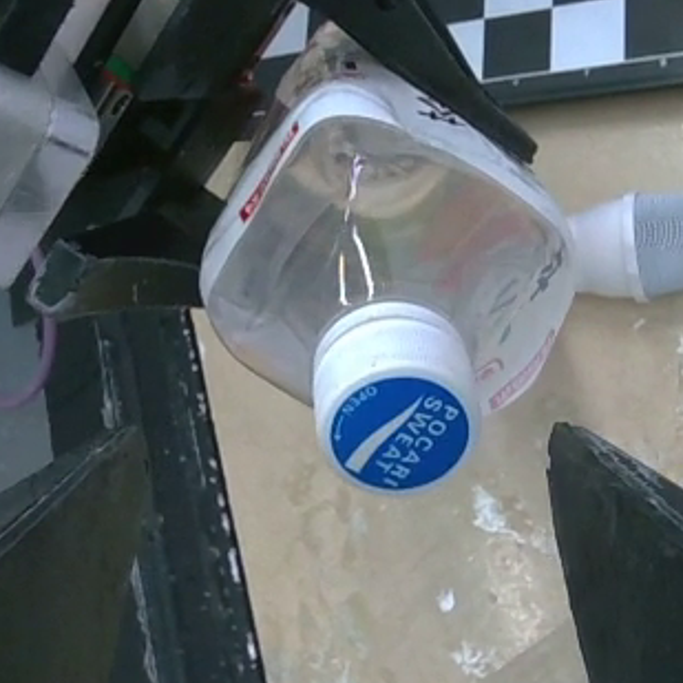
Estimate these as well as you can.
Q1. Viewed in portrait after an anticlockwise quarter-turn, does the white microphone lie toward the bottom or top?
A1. top

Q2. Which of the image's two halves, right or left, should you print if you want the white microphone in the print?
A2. right

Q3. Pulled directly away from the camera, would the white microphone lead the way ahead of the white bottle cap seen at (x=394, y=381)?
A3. yes

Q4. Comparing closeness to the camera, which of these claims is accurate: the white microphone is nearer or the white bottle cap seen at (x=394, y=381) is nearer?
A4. the white bottle cap is nearer

